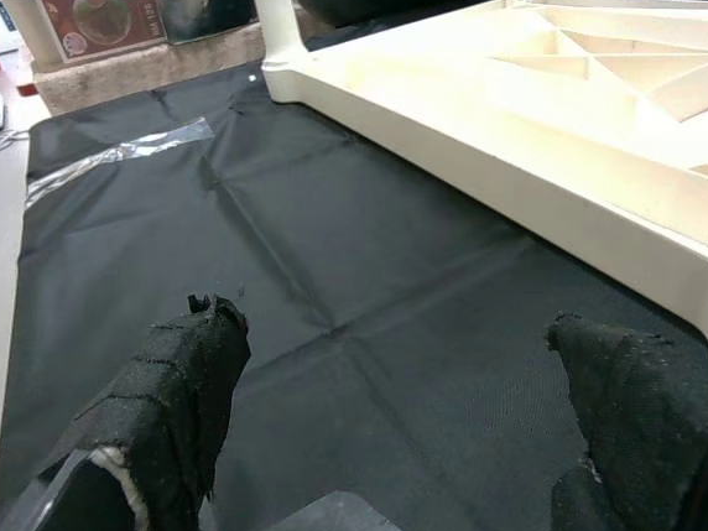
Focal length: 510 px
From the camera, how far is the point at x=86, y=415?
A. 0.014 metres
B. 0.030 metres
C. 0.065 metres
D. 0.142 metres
C
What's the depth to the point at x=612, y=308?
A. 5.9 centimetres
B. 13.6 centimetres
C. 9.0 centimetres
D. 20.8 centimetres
D
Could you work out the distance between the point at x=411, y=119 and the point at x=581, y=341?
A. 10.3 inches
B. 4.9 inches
A
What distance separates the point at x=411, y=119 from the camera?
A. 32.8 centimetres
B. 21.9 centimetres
A
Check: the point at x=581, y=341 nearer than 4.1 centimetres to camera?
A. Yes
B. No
B
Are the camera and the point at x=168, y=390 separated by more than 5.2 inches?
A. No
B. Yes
A
